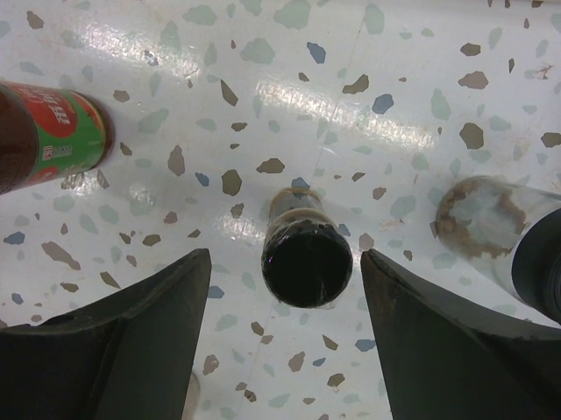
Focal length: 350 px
How far back from the lens is point x=95, y=108?
A) 22 centimetres B) 11 centimetres
A
How far back from the lens is point x=216, y=66?
A) 23 centimetres B) 138 centimetres C) 76 centimetres D) 42 centimetres
A
How far back from the lens is point x=426, y=125?
A) 3 centimetres B) 6 centimetres C) 12 centimetres D) 24 centimetres
D
How far back from the lens is point x=138, y=38?
A) 22 centimetres B) 41 centimetres C) 12 centimetres
A
How far back from the lens is point x=307, y=17?
A) 46 centimetres B) 22 centimetres
B
How far back from the lens is point x=431, y=313?
A) 16 centimetres B) 34 centimetres C) 4 centimetres D) 8 centimetres
D
Give me the range from the camera to point x=408, y=158.
A) 43 centimetres B) 25 centimetres
B
How far apart are point x=431, y=313 and point x=307, y=17 in real space, point to point?
A) 41 centimetres B) 21 centimetres C) 29 centimetres
B
